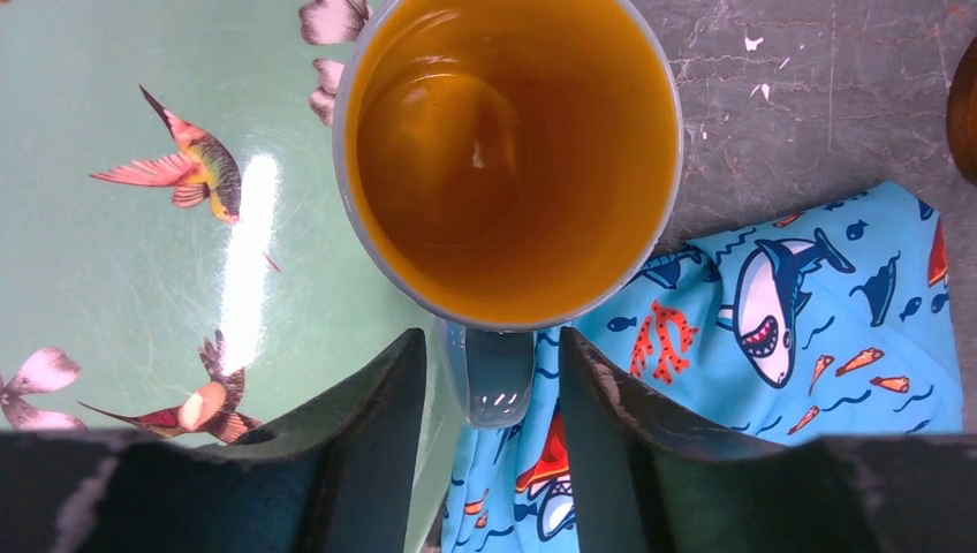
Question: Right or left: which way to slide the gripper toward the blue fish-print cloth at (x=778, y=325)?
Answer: Right, judging by the image.

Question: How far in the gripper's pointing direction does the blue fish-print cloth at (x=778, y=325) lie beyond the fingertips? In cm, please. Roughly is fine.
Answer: It's 5 cm.

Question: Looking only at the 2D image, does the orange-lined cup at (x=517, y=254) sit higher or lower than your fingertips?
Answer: In the 2D image, the orange-lined cup at (x=517, y=254) appears higher than the fingertips.

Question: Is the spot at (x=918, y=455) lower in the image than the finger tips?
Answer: Yes.

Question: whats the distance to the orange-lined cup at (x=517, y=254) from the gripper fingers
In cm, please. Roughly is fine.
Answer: Looks like 3 cm.

